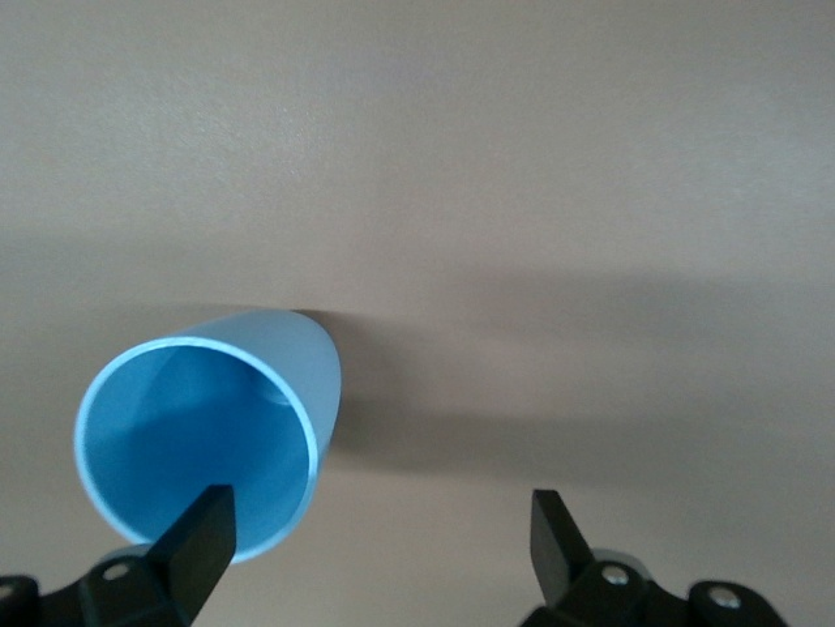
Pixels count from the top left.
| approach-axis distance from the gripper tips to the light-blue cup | 0.086 m |
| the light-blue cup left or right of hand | left |
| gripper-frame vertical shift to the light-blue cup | 0.009 m up |
